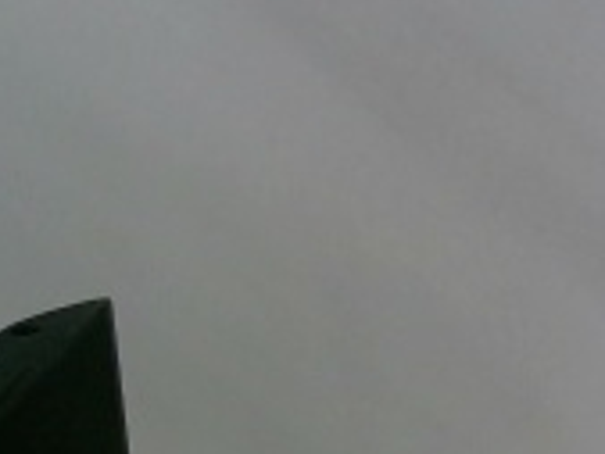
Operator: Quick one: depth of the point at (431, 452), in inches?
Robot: 12.0 in.
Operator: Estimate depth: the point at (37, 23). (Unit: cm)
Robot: 30.6 cm.
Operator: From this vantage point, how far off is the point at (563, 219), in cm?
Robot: 29.2 cm.
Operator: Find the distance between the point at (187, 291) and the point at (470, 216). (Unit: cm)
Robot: 11.4 cm.
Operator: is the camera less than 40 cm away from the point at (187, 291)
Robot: Yes.
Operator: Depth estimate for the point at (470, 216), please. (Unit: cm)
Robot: 29.5 cm.
